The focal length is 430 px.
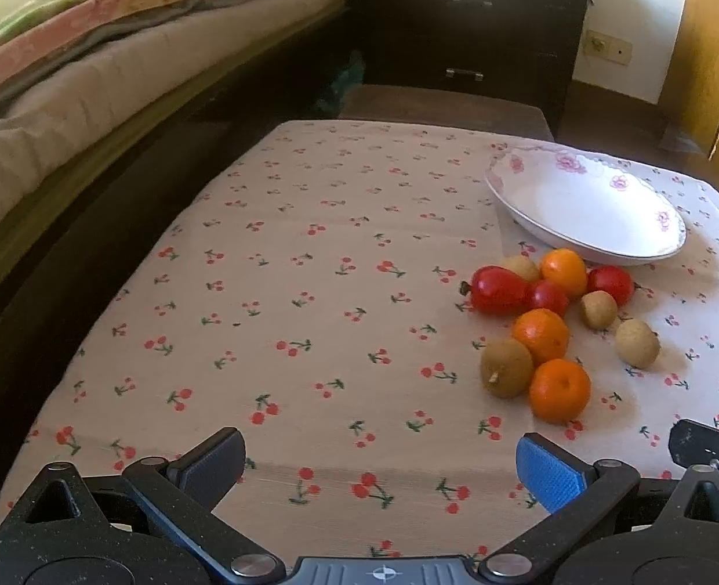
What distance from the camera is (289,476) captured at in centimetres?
18.3

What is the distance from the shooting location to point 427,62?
98.3 centimetres

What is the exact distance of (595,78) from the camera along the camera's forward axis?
3.967 ft

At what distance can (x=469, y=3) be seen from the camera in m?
0.853

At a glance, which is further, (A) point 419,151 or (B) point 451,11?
(B) point 451,11

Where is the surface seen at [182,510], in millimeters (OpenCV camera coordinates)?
(-35, 41, 72)

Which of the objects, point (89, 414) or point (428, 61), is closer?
point (89, 414)

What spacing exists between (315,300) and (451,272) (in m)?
0.094

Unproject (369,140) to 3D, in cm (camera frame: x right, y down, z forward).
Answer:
(0.9, -17.0, 46.5)

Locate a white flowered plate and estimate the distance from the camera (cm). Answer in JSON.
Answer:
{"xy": [588, 209], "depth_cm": 35.5}

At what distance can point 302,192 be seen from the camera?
366 millimetres

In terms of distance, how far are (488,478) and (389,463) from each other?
0.047 m

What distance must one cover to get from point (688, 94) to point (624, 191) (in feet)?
3.645

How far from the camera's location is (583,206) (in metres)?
0.359

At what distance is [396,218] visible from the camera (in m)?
0.336

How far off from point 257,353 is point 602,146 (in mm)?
1260

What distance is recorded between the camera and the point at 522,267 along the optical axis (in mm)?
264
